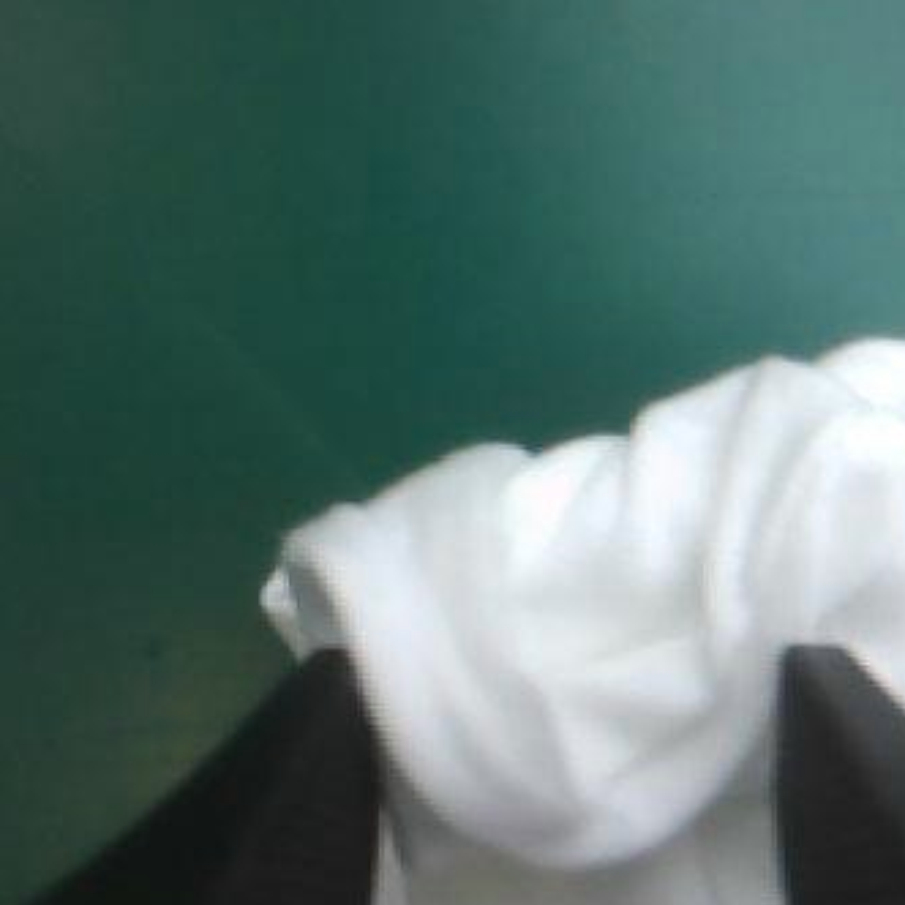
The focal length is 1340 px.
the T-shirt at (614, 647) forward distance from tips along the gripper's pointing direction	9 mm
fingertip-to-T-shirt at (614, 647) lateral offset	right 2 mm
